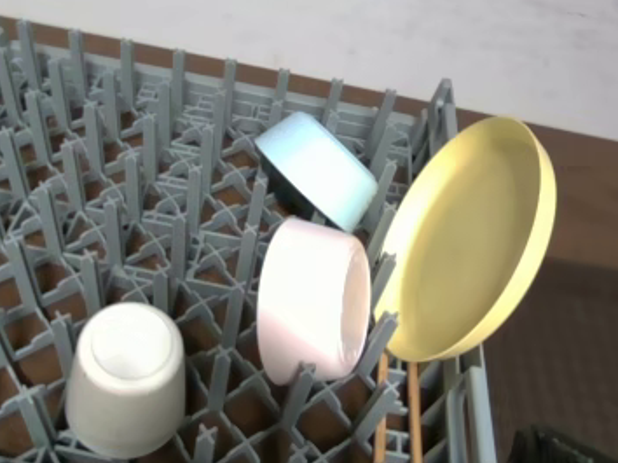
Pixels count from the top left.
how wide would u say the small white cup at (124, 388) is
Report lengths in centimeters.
6.4 centimeters or so.
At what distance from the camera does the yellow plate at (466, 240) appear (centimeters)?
Roughly 42.0 centimeters from the viewpoint.
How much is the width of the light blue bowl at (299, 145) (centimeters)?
Maybe 5.2 centimeters.
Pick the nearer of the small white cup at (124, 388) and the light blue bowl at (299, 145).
The small white cup.
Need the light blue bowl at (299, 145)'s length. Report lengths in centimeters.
It's about 10.2 centimeters long.
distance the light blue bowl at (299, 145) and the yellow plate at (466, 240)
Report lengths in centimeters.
That's roughly 14.6 centimeters.
